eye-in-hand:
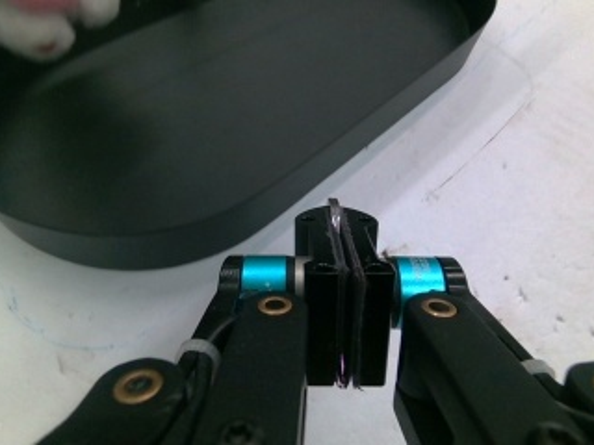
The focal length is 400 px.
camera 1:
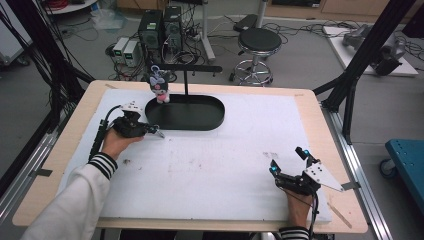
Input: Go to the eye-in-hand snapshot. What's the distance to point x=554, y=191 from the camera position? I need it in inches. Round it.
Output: About 8 in
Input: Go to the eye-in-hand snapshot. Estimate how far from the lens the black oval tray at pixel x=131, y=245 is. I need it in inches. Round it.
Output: About 5 in
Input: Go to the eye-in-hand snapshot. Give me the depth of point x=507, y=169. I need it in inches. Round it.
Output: About 8 in
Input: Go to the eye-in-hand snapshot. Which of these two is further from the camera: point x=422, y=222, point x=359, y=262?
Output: Point x=422, y=222
